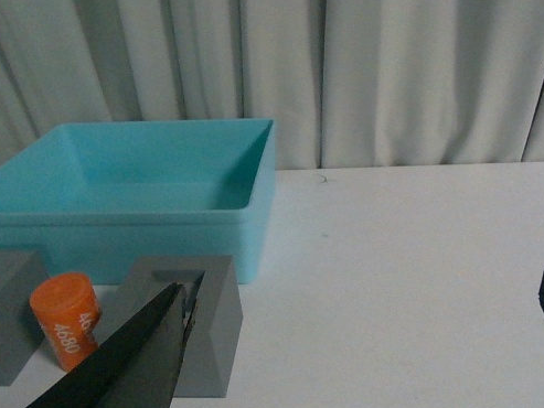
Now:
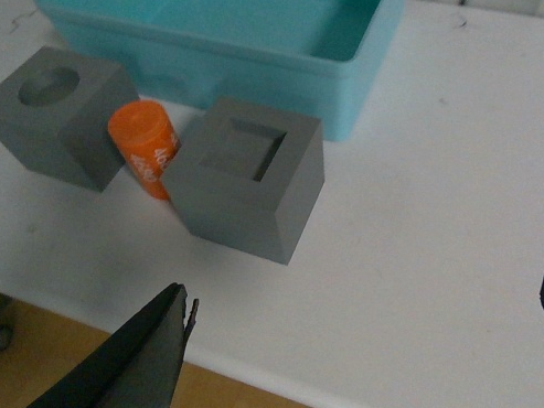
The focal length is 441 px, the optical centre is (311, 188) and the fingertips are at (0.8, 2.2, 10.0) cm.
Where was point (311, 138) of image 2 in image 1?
[228, 269]
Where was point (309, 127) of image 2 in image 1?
[223, 262]
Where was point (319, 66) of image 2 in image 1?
[221, 216]
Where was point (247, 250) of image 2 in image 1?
[185, 395]
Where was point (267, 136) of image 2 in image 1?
[187, 280]
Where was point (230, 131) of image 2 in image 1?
[152, 282]
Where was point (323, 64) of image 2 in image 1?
[224, 213]
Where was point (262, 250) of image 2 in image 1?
[199, 387]
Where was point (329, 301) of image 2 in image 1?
out of view
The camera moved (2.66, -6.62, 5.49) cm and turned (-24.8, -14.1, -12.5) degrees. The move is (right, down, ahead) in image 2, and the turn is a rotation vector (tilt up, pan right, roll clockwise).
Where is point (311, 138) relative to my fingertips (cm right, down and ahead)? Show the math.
In image 1: (228, 269)
Lens distortion: small
With the camera's turn undone = (228, 269) rotated by (24.8, 14.1, 12.5) degrees = (344, 67)
Parallax in y = 67 - 138 = -71 px
Pixels from centre = 67 - 188 = -121 px
Depth = (focal length * move down - pixels from centre * move ahead) / parallax = (441 * (-6.62) - (-121) * 5.49) / (-71) = (-2919.42 - (-664.29)) / (-71) = -2255.13 / (-71) = 31.8 cm
Right of the camera = (x - centre x) * depth / focal length = (311 - 311) * 31.8 / 441 = 0.0 cm
Down from the camera = (y - centre y) * depth / focal length = (138 - 188) * 31.8 / 441 = -3.6 cm
Offset = (right, down, depth) - fingertips = (0.0, -3.6, 31.8) - (0.8, 2.2, 10.0) = (-0.8, -5.8, 21.8) cm
Between the fingers? no
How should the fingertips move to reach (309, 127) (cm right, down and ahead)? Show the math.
In image 1: (223, 262)
Lens distortion: small
With the camera's turn undone = (223, 262) rotated by (24.8, 14.1, 12.5) degrees = (340, 59)
Parallax in y = 59 - 127 = -68 px
Pixels from centre = 59 - 188 = -129 px
Depth = (focal length * move down - pixels from centre * move ahead) / parallax = (441 * (-6.62) - (-129) * 5.49) / (-68) = (-2919.42 - (-708.21)) / (-68) = -2211.21 / (-68) = 32.5 cm
Right of the camera = (x - centre x) * depth / focal length = (309 - 311) * 32.5 / 441 = -0.1 cm
Down from the camera = (y - centre y) * depth / focal length = (127 - 188) * 32.5 / 441 = -4.5 cm
Offset = (right, down, depth) - fingertips = (-0.1, -4.5, 32.5) - (0.8, 2.2, 10.0) = (-0.9, -6.7, 22.5) cm
Between the fingers? no
